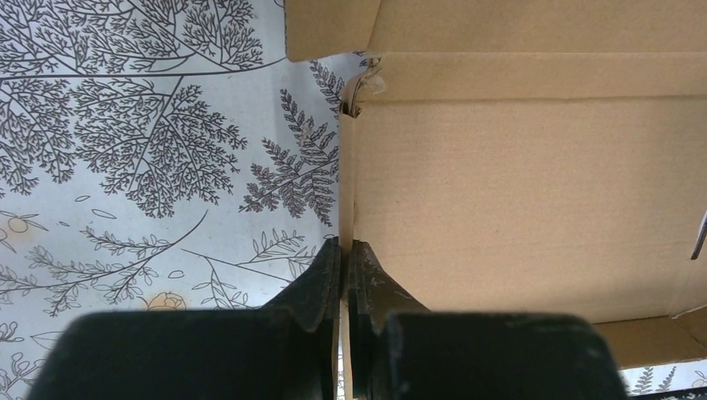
Need to know the nearer one: the surface at 17,203 or the surface at 534,234.
[A] the surface at 534,234 [B] the surface at 17,203
B

Is the surface at 211,93 in excess of 0.09 m from the lens?
[A] No [B] Yes
B

Who's farther from the camera here, the surface at 532,117 or the surface at 603,259?
[A] the surface at 603,259 [B] the surface at 532,117
A

What's the depth of the surface at 313,68 in this frame?
[A] 0.098 m [B] 0.139 m [C] 0.069 m
B

